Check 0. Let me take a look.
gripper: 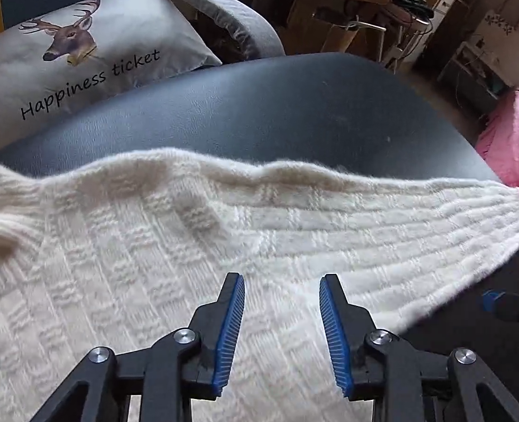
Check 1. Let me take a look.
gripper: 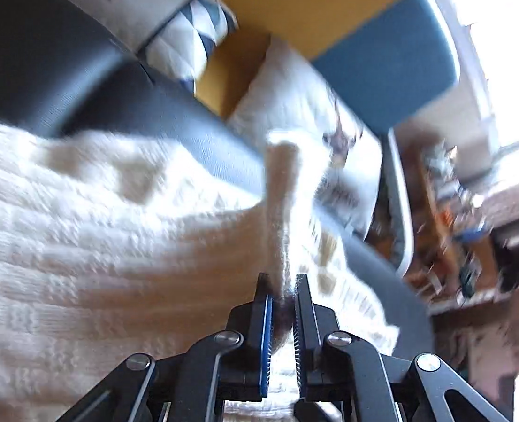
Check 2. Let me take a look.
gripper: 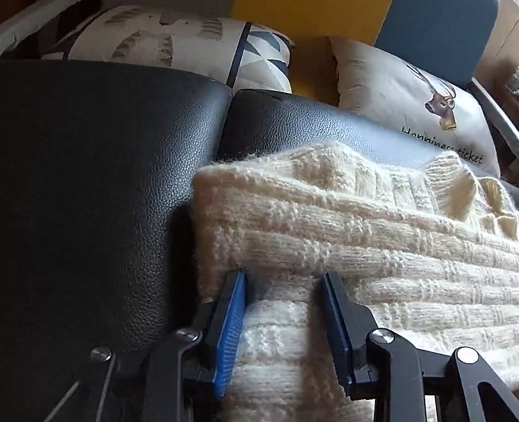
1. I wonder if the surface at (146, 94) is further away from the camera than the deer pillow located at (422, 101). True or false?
false
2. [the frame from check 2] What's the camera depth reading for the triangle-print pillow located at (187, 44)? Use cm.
43.2 centimeters
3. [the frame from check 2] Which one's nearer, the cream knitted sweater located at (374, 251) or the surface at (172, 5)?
the cream knitted sweater located at (374, 251)
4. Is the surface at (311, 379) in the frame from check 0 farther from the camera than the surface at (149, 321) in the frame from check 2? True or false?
true
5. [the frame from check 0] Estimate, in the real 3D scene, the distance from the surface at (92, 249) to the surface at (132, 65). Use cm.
42.6 centimeters
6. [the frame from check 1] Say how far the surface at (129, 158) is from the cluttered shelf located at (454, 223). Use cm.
155.8 centimeters
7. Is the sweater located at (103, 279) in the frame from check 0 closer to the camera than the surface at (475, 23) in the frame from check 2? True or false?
true
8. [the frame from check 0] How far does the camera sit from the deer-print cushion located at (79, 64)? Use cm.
37.7 centimeters
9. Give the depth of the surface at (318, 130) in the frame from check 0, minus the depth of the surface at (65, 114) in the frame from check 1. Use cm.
10.9 centimeters
